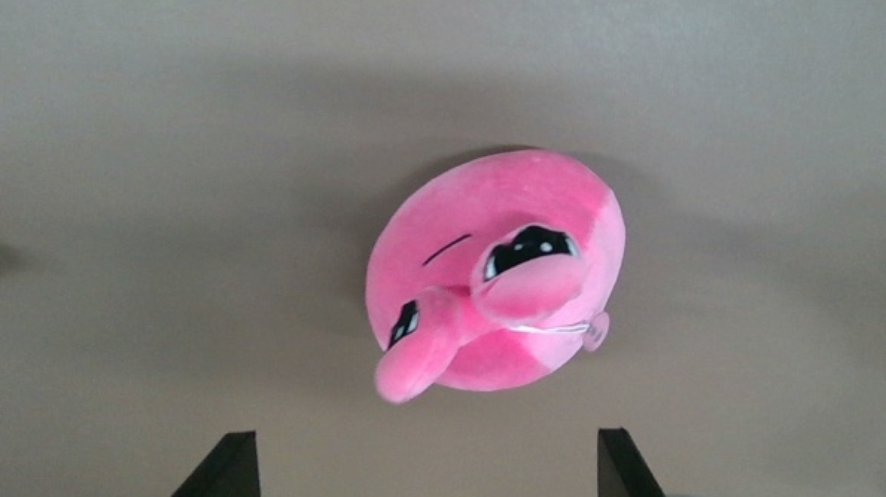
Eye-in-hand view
- Does the end effector need a leftward or rightward shift to align with the pink toy located at x=495, y=267?
- I'd say right.
- What forward advance puts the fingertips level with the pink toy located at x=495, y=267?
- Approximately 130 mm.
